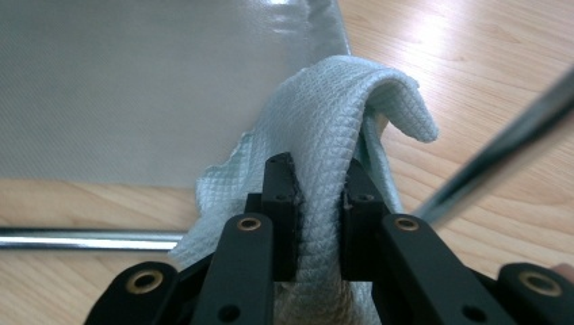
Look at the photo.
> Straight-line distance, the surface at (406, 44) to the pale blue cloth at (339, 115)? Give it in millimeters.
167 mm
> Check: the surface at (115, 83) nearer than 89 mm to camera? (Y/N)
N
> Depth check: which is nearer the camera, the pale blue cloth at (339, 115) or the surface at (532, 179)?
The pale blue cloth at (339, 115)
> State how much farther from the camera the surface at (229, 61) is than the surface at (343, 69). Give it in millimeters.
76 mm
